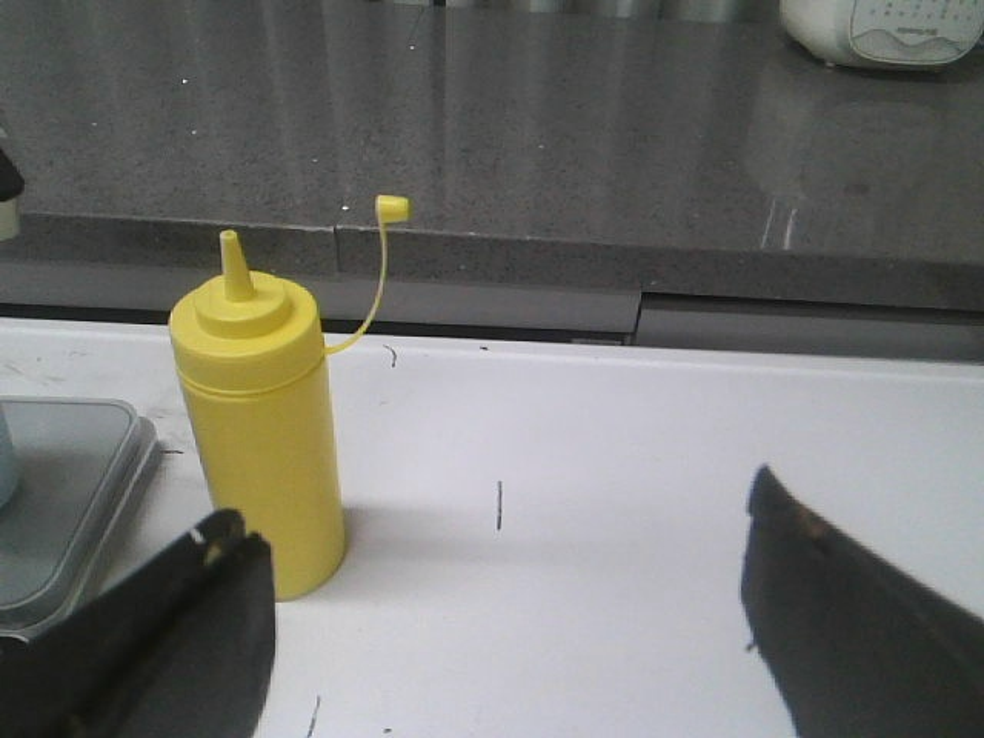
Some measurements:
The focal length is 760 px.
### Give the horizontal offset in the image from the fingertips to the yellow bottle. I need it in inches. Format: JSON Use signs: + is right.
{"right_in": -3.9}

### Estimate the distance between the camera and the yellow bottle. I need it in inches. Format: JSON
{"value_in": 12.0}

